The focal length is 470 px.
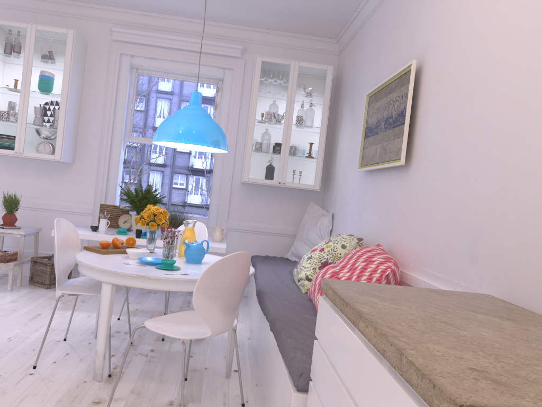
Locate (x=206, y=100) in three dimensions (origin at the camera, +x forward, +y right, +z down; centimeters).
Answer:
(531, -73, -116)

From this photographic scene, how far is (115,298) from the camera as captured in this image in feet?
14.5

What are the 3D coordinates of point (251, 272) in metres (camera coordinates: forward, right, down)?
(2.99, -0.12, 0.44)

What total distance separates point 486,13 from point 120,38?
393cm

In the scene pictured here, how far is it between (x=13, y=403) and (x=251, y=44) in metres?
4.13

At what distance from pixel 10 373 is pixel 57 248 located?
29.1 inches

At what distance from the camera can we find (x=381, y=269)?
257cm

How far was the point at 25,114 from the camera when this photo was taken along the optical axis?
15.1 feet

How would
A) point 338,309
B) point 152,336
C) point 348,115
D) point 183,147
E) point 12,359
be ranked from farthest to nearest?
point 348,115 > point 183,147 > point 152,336 > point 12,359 > point 338,309

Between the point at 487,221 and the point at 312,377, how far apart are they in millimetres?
958

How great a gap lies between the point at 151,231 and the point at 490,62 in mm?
2307

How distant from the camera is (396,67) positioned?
3.30 m

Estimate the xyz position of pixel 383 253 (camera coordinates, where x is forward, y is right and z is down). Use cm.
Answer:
(274, 66, 29)

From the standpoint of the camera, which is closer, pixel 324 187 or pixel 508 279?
pixel 508 279

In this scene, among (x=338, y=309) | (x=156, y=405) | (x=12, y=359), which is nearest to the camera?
(x=338, y=309)

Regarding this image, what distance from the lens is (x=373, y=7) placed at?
4.00 metres

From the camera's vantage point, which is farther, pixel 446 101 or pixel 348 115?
pixel 348 115

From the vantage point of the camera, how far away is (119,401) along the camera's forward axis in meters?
2.39

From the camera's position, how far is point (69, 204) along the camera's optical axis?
5051 millimetres

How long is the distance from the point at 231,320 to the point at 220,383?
67 centimetres

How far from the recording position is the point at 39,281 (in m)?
4.57

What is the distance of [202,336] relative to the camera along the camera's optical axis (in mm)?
2209

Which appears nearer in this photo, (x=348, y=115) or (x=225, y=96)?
(x=348, y=115)
